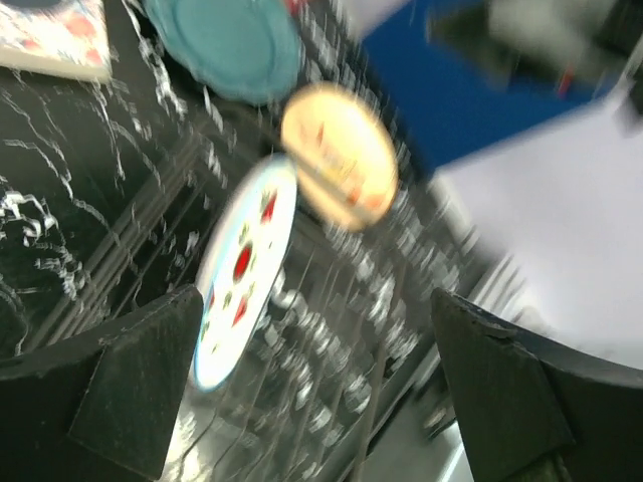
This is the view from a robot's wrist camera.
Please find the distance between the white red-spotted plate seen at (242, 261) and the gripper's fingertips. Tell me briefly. I estimate 21.1 cm.
